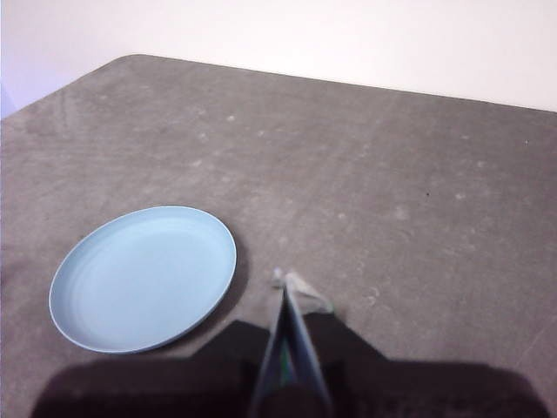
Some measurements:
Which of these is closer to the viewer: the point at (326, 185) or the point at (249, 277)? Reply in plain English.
The point at (249, 277) is closest.
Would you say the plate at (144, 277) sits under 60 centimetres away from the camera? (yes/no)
Yes
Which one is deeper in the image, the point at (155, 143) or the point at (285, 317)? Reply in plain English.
The point at (155, 143), I'd say.
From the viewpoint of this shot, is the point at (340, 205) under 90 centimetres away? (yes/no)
Yes
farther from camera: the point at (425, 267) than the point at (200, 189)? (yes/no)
No
